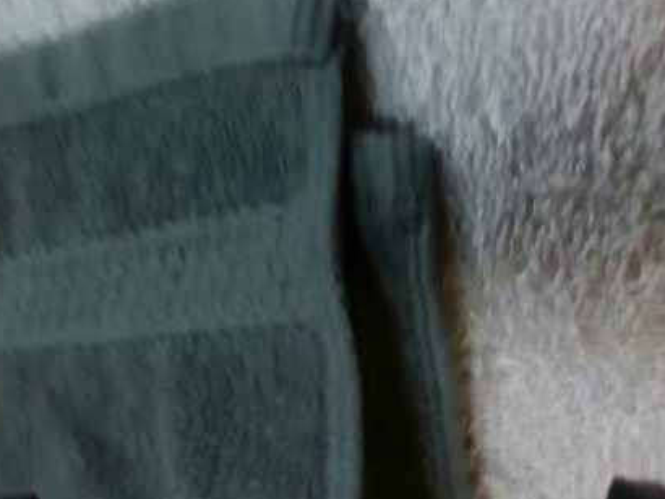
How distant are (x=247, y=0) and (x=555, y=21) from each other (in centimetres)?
6.9

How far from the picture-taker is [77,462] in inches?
10.58

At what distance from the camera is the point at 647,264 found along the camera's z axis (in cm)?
18.3

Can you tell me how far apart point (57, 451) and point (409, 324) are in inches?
4.76

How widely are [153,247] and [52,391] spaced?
5.9 cm

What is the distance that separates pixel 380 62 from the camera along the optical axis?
20.5 cm

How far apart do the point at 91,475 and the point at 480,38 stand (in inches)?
6.17

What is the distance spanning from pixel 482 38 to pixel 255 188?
2.42 inches

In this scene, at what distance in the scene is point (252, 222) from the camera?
0.226m

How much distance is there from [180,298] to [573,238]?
0.099 m

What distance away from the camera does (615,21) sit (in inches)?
7.10

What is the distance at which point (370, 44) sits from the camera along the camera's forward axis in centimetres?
20.5

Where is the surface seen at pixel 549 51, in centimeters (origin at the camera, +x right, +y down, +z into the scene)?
(3.9, -3.6, 18.7)

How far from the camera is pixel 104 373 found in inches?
10.19

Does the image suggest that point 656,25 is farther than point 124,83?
No

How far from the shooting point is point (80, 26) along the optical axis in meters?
0.245

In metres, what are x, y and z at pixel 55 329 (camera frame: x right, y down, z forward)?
(-0.076, 0.022, 0.267)

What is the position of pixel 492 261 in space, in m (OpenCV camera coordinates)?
(0.031, 0.002, 0.198)

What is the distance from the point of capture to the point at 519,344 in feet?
0.646

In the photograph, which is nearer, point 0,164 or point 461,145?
point 461,145

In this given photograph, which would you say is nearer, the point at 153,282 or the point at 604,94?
the point at 604,94
